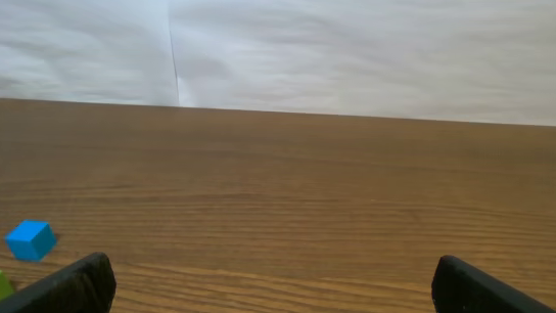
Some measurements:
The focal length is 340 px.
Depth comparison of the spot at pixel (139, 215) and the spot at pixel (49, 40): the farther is the spot at pixel (49, 40).
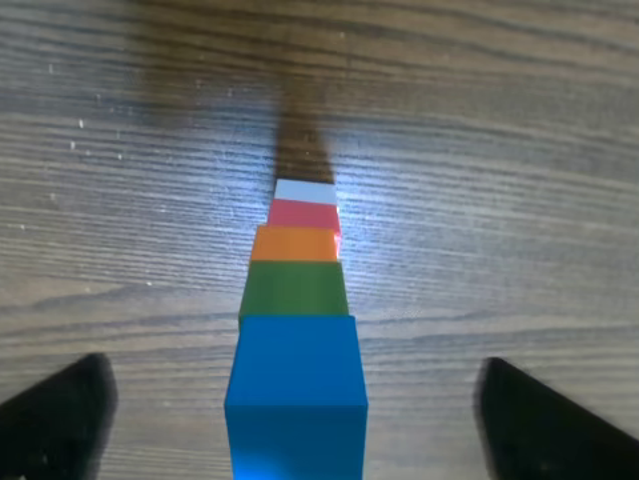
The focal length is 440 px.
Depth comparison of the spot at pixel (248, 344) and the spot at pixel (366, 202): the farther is the spot at pixel (366, 202).
